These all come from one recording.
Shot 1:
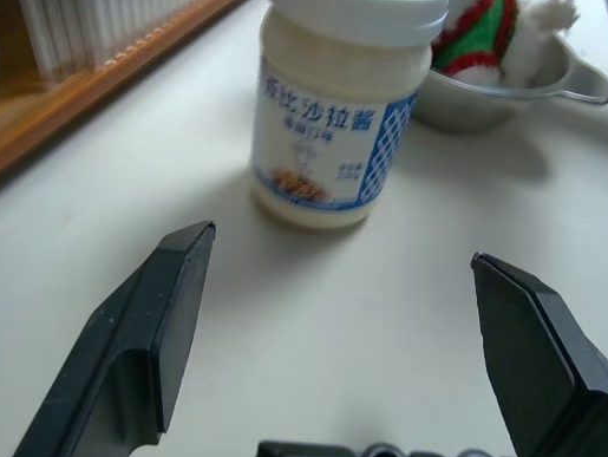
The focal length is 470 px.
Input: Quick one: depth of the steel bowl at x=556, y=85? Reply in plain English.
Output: About 0.243 m from the camera.
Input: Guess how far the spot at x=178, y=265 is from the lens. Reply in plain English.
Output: The camera is 0.083 m from the spot at x=178, y=265.
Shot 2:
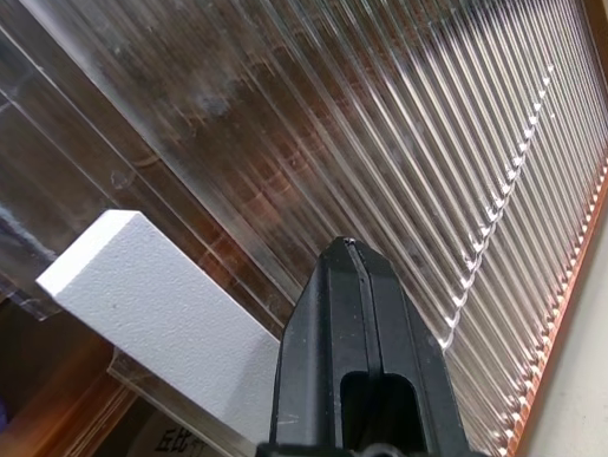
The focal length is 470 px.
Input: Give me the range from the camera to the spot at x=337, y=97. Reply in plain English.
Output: The depth is 0.121 m.
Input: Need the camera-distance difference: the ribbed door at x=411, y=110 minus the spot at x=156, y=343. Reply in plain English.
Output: The ribbed door at x=411, y=110 sits 0.064 m further back.
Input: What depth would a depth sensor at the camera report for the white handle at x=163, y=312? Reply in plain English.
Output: Its depth is about 0.077 m.
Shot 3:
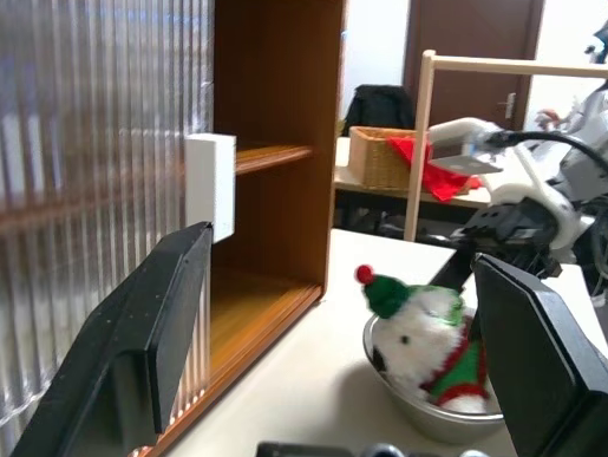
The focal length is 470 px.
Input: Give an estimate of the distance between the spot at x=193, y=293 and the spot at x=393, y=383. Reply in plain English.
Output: That's roughly 0.259 m.
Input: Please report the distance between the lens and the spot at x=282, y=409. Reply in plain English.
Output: Maybe 0.344 m.
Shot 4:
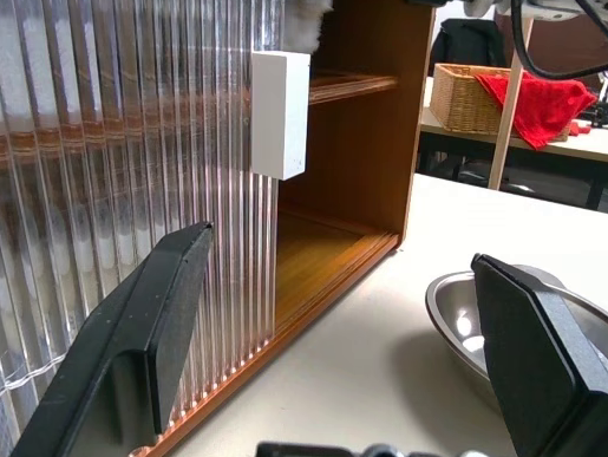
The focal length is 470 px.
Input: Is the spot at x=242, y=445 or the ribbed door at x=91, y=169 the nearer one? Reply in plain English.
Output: I'd say the ribbed door at x=91, y=169.
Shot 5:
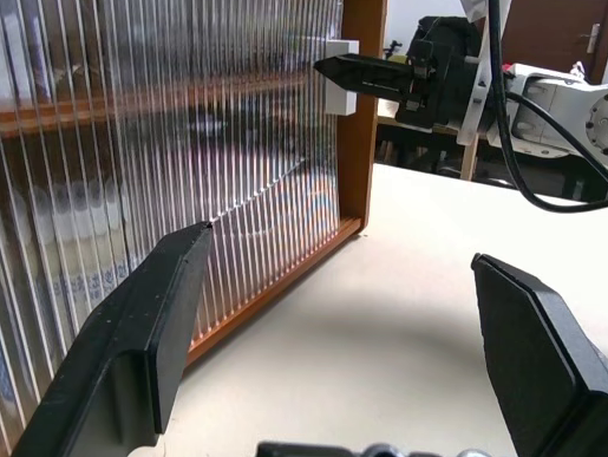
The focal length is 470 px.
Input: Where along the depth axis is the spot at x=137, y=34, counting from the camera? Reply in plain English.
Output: 0.208 m, roughly.
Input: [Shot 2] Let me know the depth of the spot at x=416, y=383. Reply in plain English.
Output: About 0.069 m from the camera.
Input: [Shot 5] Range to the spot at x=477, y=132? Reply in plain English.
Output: The depth is 0.325 m.
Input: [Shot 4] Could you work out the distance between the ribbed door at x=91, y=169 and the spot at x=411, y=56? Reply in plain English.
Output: It's about 0.307 m.
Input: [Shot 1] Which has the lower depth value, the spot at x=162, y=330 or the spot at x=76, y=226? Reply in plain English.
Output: Going with the spot at x=162, y=330.
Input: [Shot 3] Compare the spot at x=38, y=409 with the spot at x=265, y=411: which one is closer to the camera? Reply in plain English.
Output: It looks like the spot at x=38, y=409 is nearer.
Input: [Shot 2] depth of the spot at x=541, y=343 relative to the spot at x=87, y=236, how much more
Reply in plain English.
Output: 0.131 m farther.
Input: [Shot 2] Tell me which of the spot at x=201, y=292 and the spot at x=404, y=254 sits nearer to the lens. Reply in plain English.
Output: The spot at x=201, y=292 is closest.
